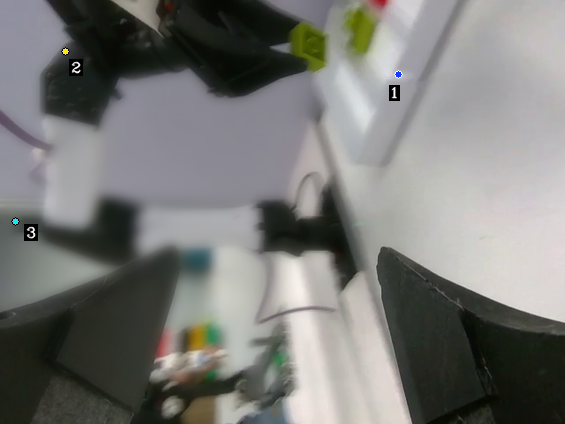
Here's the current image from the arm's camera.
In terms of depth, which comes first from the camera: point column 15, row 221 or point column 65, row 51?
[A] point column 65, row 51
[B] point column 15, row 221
A
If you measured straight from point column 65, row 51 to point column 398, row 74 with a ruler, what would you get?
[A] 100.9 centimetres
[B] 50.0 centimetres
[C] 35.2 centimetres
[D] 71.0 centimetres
C
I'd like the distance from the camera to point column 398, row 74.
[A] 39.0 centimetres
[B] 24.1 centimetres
A
